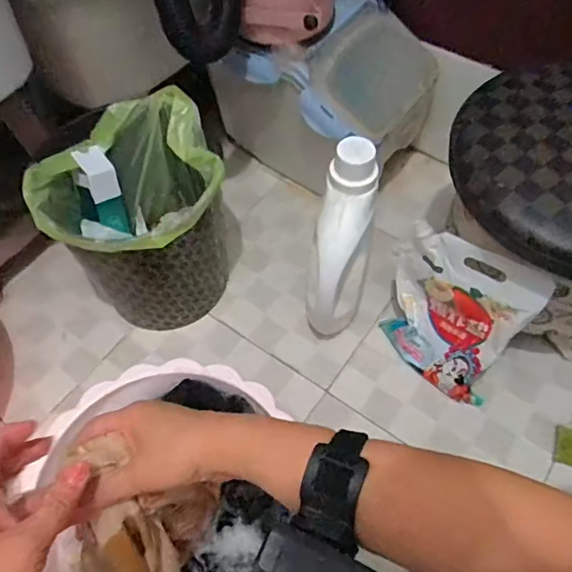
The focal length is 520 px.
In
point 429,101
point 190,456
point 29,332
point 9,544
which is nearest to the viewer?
point 9,544

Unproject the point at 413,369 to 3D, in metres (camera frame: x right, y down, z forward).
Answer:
(0.184, 0.121, 0.758)

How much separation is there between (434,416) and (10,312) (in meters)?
0.669

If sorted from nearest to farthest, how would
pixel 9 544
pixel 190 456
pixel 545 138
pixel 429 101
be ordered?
pixel 9 544, pixel 190 456, pixel 545 138, pixel 429 101

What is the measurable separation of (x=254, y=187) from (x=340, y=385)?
1.357ft

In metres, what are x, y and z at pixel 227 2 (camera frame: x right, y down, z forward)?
(-0.073, -0.353, 0.652)

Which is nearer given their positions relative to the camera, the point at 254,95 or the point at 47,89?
the point at 47,89

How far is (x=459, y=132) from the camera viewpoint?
0.618 m

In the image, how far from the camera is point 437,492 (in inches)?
12.04

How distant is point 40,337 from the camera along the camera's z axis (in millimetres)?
815

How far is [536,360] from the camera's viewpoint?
30.06 inches

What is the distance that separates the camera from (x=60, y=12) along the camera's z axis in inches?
26.58

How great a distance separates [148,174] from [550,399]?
66.1cm

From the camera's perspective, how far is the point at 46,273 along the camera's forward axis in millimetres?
879

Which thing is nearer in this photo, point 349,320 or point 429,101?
point 349,320

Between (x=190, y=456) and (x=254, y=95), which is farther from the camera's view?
(x=254, y=95)

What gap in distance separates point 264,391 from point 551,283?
35.8 cm

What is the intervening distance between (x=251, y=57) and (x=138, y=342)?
45.7 centimetres

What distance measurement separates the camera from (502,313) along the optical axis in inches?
25.37

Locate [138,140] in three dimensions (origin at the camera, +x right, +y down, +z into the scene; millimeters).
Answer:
(-205, -202, 724)

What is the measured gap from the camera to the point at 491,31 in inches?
29.91

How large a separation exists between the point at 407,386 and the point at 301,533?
457 mm

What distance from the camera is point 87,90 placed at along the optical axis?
2.443ft
